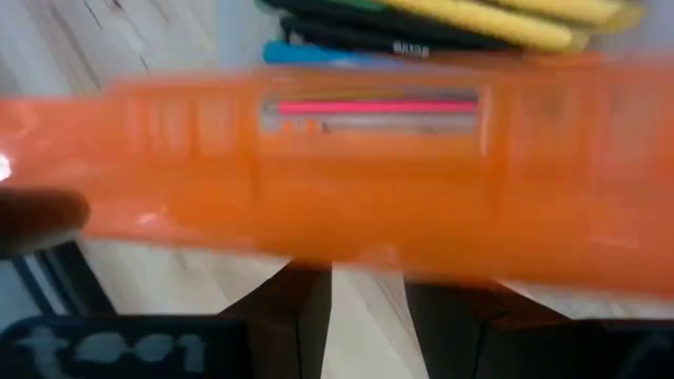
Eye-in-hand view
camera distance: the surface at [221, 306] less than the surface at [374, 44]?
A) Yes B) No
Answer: B
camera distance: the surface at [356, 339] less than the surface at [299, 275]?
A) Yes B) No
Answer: B
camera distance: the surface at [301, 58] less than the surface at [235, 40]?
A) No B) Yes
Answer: B
